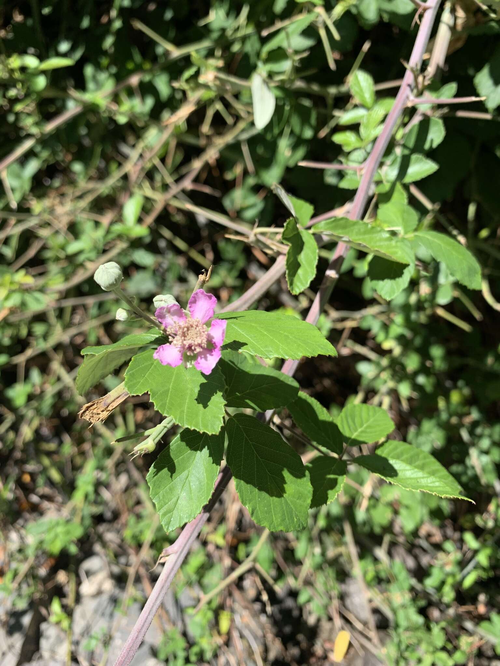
Q: Let me know the depth of the small green leaflet seen at (273, 335). Measure in millimeters. Number only.
A: 202
Q: Can you tell how far the dry frayed stem fragment is from the camera? Measure in millimeters. Number only.
A: 202
Q: Judging from the image, how far is the small green leaflet seen at (273, 335) from the dry frayed stem fragment seen at (103, 405)? Measure in millimeters. Number only.
A: 59
Q: Can you tell how far the pink flower is from the camera? Measure in millimeters. Number only.
A: 194
Q: Tell me the distance from the viewpoint to pixel (182, 501). Measure in millimeters. Number only.
A: 202
Q: Give me the range from the camera to pixel (109, 277). Measure in millimeters. Number only.
A: 201
